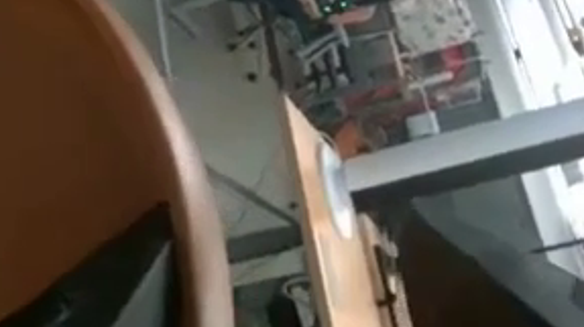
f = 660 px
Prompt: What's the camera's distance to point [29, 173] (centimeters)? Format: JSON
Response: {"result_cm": 12.7}

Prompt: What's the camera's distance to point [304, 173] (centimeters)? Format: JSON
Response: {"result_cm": 168.2}

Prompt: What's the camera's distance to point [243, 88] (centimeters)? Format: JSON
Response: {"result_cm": 436.4}

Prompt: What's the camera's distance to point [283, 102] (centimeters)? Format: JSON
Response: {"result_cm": 171.8}

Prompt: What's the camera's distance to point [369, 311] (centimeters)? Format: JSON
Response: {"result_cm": 201.8}

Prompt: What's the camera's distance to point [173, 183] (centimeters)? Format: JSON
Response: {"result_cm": 9.7}

